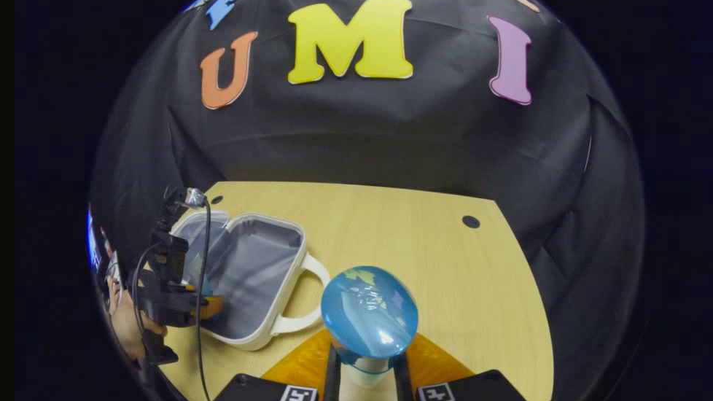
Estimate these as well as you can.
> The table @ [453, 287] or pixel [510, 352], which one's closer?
Pixel [510, 352]
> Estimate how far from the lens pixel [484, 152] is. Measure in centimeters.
64.0 cm
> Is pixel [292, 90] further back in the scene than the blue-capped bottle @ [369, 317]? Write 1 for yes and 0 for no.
1
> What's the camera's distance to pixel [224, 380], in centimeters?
23.1 cm
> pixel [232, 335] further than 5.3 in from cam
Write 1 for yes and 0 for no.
1
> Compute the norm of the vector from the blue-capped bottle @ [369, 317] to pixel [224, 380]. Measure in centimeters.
38.6 cm
